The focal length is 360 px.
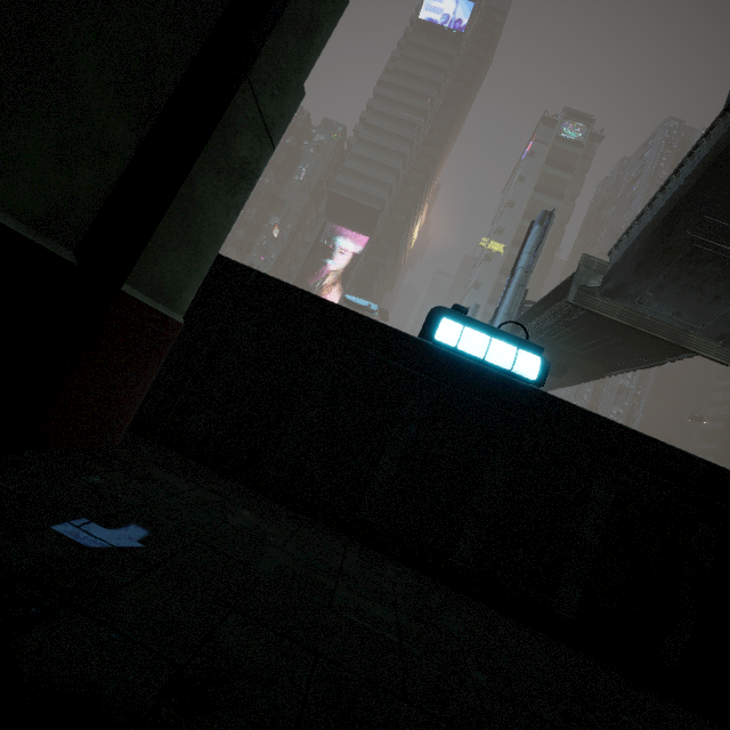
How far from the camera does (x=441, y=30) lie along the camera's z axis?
210ft

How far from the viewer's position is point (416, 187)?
66.2 m

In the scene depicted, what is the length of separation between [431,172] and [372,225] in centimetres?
1732

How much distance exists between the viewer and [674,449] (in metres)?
3.45

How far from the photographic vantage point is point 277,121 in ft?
10.5

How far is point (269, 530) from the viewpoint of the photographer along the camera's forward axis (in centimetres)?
266

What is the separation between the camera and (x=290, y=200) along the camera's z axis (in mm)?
64375

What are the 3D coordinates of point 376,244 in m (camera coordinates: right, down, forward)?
(2.10, -21.10, 64.00)

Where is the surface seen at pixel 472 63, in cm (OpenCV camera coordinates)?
(2071, -5796, 7012)

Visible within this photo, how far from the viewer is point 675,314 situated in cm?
1198

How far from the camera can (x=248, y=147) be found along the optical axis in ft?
9.74

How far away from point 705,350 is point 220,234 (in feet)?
50.4

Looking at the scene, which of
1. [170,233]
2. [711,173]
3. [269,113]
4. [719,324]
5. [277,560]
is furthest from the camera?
[719,324]

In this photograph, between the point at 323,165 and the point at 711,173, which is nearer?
the point at 711,173

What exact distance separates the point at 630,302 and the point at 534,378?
11554mm

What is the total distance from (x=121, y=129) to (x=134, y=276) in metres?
0.85

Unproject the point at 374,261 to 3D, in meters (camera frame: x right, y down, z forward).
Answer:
(1.69, -17.95, 63.47)

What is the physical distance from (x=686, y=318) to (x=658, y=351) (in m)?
2.21

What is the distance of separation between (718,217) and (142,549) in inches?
563

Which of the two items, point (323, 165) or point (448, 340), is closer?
point (448, 340)

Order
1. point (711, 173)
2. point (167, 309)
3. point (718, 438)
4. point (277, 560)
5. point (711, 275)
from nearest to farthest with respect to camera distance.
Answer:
1. point (277, 560)
2. point (167, 309)
3. point (711, 173)
4. point (711, 275)
5. point (718, 438)

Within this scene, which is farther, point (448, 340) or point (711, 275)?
point (711, 275)

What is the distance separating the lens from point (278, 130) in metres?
3.27
